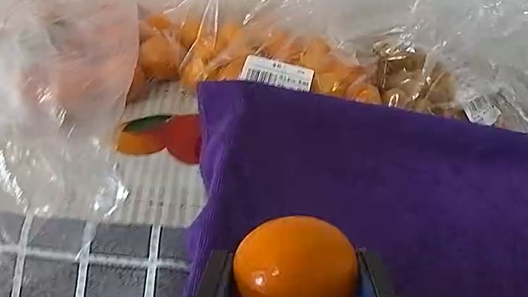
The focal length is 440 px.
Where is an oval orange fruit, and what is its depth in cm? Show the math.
Location: (295, 269)
Edge pixels: (237, 289), (354, 253)
Size in the image = √((354 − 237)² + (289 − 253)²) = 122 px
Real size ≈ 3.1 cm
Depth = focal length × real size ÷ size in the image = 440 × 3.1 ÷ 122 = 11.2 cm
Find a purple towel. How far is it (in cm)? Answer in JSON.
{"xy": [522, 243], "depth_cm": 29.1}
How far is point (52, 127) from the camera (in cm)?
26.2
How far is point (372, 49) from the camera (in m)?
0.382
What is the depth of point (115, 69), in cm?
29.5
